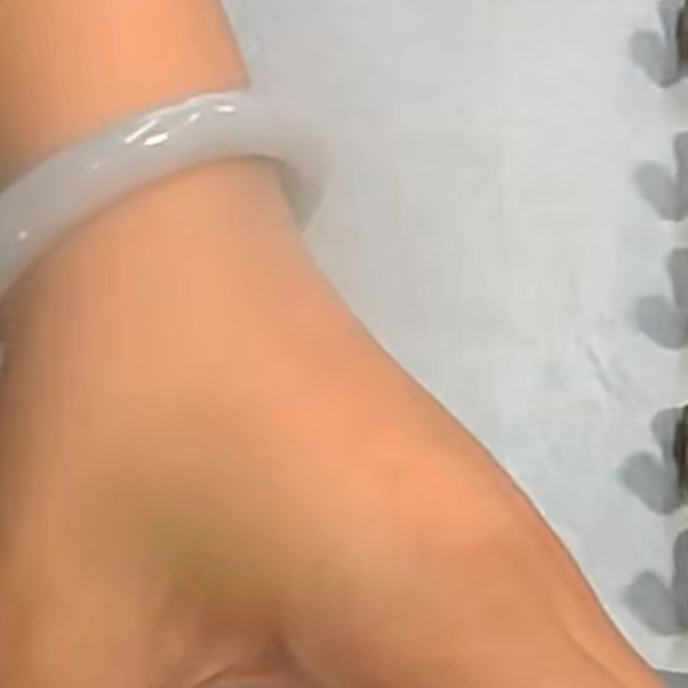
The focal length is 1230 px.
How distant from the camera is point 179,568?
5.75 inches

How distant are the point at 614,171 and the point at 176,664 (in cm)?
21.7

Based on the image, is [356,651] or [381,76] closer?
[356,651]

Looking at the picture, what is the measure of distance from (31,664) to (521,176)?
212 mm

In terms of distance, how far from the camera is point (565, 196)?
0.324 meters

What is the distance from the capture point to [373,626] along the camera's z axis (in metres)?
0.135

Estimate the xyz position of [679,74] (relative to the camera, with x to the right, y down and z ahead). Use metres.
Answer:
(0.092, -0.074, 0.333)

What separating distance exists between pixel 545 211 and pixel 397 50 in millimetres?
58

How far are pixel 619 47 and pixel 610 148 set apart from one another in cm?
2.9

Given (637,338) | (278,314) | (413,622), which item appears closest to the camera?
(413,622)

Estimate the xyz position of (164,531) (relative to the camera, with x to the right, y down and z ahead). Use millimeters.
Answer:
(-21, 22, 146)

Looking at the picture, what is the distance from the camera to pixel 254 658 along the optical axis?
14.5 centimetres

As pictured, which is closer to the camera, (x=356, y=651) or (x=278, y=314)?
(x=356, y=651)

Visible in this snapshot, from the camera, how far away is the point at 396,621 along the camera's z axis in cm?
13.4

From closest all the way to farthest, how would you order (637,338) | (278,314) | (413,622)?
(413,622), (278,314), (637,338)

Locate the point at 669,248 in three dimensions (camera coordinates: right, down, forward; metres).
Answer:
(0.087, -0.026, 0.322)

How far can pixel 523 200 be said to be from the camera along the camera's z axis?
0.323 m

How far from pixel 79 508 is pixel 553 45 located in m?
0.226

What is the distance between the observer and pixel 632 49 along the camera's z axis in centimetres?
33.2

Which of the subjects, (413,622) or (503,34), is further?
(503,34)

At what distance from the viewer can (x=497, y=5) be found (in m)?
0.331

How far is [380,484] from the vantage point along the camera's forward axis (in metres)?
0.145
